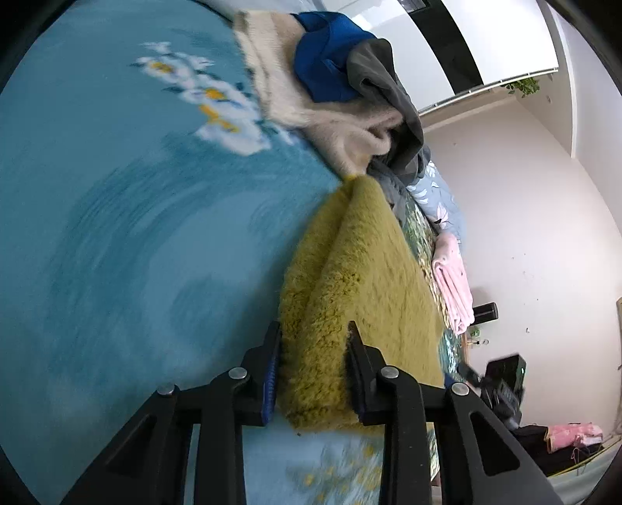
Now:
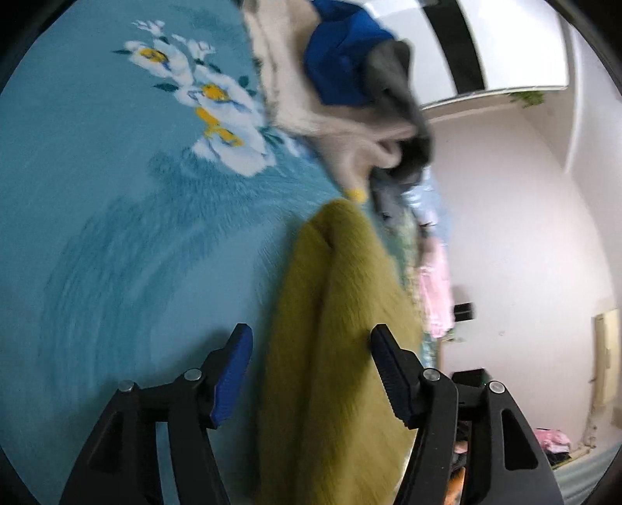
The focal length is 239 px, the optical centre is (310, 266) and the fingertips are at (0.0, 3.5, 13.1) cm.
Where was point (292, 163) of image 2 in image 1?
[287, 149]
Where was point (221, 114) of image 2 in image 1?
[220, 110]
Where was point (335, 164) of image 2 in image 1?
[328, 151]
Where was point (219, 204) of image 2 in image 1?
[219, 172]
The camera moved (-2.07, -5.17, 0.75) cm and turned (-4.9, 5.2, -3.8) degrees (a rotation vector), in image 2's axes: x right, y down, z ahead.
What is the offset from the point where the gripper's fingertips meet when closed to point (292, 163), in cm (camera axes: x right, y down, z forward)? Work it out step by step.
In image 1: (287, 149)
Lens distortion: too large to triangulate
Depth by eye ~ 23.2 cm
Right of the camera ~ -1.9 cm
Down from the camera ~ -10.7 cm
Offset = (right, down, depth) - fingertips = (-1.9, -10.7, 23.2) - (0.0, 3.5, 13.1) = (-1.9, -14.2, 10.1) cm
Between the fingers? no
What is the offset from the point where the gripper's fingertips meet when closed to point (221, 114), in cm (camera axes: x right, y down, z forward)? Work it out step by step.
In image 1: (220, 110)
Lens distortion: too large to triangulate
Depth by eye ~ 15.8 cm
Right of the camera ~ -7.4 cm
Down from the camera ~ -12.5 cm
Offset = (right, down, depth) - fingertips = (-7.4, -12.5, 15.8) - (0.0, 3.5, 13.1) = (-7.4, -16.0, 2.7) cm
Between the fingers? no
